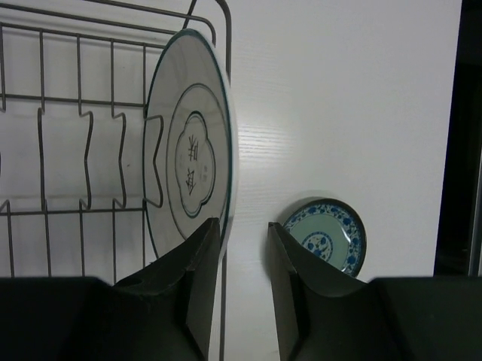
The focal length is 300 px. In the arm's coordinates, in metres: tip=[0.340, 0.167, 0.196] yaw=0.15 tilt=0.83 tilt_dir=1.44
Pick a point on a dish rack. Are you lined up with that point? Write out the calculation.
Dish rack: pixel (117, 207)
Where the gripper would land if lowered straight down: (233, 221)
Offset right in the image ~ -0.080 m
Offset up in the image ~ -0.015 m (as if seen from straight overhead; perspective puts the point's pixel above the landing spot)
Image right, in the arm's axes = (cos(yaw), sin(yaw)) = (cos(0.15), sin(0.15)) = (0.989, 0.149)
Image up, in the arm's axes = (-sin(yaw), cos(yaw)) = (-0.149, 0.989)
Move = offset right * image right + offset up * image up = -0.080 * (0.989, 0.149) + (-0.015) * (-0.149, 0.989) = (-0.077, -0.027) m
New position = tip + move = (0.340, 0.167) + (-0.077, -0.027) = (0.263, 0.140) m
Length of the move = sqrt((-0.077)**2 + (-0.027)**2) = 0.082 m
Lined up (within 0.02 m)? 0.082 >= 0.02, so no
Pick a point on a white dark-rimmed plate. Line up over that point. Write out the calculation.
White dark-rimmed plate: pixel (198, 95)
Where the gripper would land if lowered straight down: (233, 221)
Offset right in the image ~ -0.009 m
Offset up in the image ~ 0.081 m
Image right, in the arm's axes = (cos(yaw), sin(yaw)) = (cos(0.15), sin(0.15)) = (0.989, 0.149)
Image up, in the arm's axes = (-sin(yaw), cos(yaw)) = (-0.149, 0.989)
Move = offset right * image right + offset up * image up = -0.009 * (0.989, 0.149) + 0.081 * (-0.149, 0.989) = (-0.021, 0.079) m
New position = tip + move = (0.340, 0.167) + (-0.021, 0.079) = (0.319, 0.246) m
Length of the move = sqrt((-0.021)**2 + 0.079**2) = 0.082 m
Already lined up (within 0.02 m)? 0.082 >= 0.02, so no
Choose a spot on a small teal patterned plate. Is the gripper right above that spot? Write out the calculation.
Small teal patterned plate: pixel (325, 226)
Where the gripper would land if lowered straight down: (233, 221)
Offset right in the image ~ 0.187 m
Offset up in the image ~ -0.057 m
Image right, in the arm's axes = (cos(yaw), sin(yaw)) = (cos(0.15), sin(0.15)) = (0.989, 0.149)
Image up, in the arm's axes = (-sin(yaw), cos(yaw)) = (-0.149, 0.989)
Move = offset right * image right + offset up * image up = 0.187 * (0.989, 0.149) + (-0.057) * (-0.149, 0.989) = (0.193, -0.029) m
New position = tip + move = (0.340, 0.167) + (0.193, -0.029) = (0.533, 0.138) m
Length of the move = sqrt(0.193**2 + (-0.029)**2) = 0.195 m
Lined up (within 0.02 m)? 0.195 >= 0.02, so no
